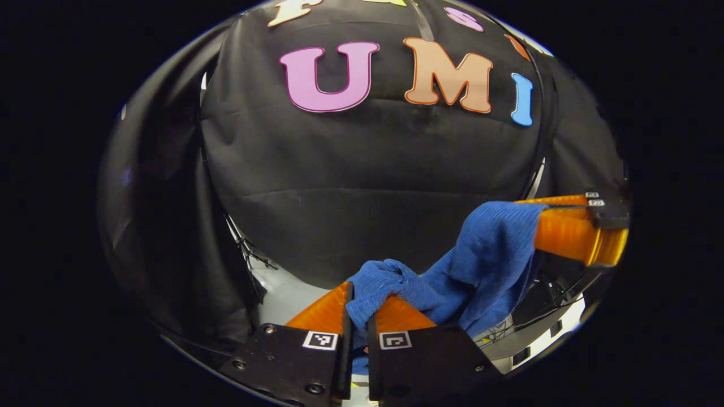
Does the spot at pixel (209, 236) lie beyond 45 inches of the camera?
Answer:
no
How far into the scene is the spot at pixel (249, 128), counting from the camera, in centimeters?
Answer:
About 45.6 centimeters from the camera.
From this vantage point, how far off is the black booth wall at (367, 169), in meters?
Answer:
0.555 meters.
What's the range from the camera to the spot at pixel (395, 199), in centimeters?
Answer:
61.6 centimeters.
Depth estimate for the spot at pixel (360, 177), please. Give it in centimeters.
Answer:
I'd say 56.9 centimeters.
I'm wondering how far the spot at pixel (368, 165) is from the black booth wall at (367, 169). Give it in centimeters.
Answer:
They're about 1.7 centimeters apart.
